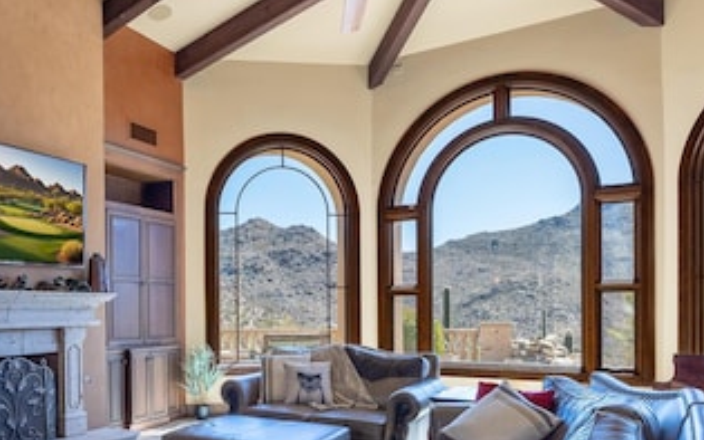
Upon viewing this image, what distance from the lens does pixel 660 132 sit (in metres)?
6.30

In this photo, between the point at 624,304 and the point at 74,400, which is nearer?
the point at 74,400

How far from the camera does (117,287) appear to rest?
19.4ft

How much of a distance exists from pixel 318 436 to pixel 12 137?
317 cm

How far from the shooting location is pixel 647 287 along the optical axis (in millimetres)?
6236

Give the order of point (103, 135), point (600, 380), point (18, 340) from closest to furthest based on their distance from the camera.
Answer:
1. point (600, 380)
2. point (18, 340)
3. point (103, 135)

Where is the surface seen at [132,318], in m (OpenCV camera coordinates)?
(-2.15, 0.95, 6.04)

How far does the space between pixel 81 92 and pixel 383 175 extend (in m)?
3.22

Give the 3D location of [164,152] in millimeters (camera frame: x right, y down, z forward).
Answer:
(-1976, -692, 6685)

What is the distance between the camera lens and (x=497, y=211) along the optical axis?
278 inches

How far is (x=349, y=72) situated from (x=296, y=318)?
2766mm

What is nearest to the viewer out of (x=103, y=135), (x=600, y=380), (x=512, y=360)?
(x=600, y=380)

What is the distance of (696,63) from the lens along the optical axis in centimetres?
612

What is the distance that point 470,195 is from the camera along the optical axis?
7.08 m

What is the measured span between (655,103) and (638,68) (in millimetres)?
364

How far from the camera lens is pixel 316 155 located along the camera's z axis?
23.8 ft

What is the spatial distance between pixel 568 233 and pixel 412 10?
261 cm

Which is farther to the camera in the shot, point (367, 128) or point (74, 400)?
point (367, 128)

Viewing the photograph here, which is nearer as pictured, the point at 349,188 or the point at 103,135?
the point at 103,135

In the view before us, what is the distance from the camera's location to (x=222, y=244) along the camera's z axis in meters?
7.12

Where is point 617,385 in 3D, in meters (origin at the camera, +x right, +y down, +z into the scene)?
(1.31, 0.85, 3.47)

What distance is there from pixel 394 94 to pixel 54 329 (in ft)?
14.0

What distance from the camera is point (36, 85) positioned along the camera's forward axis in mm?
4947
